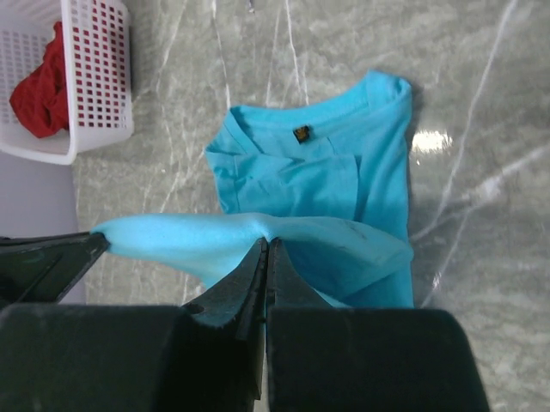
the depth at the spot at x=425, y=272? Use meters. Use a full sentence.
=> The spot at x=425, y=272 lies at roughly 0.283 meters from the camera.
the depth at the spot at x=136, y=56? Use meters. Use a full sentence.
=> The spot at x=136, y=56 lies at roughly 0.496 meters from the camera.
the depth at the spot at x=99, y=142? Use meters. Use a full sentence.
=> The spot at x=99, y=142 lies at roughly 0.470 meters from the camera.
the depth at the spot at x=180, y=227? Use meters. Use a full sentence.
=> The spot at x=180, y=227 lies at roughly 0.208 meters from the camera.
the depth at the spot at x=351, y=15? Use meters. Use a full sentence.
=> The spot at x=351, y=15 lies at roughly 0.293 meters from the camera.
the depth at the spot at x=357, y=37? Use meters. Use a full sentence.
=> The spot at x=357, y=37 lies at roughly 0.292 meters from the camera.
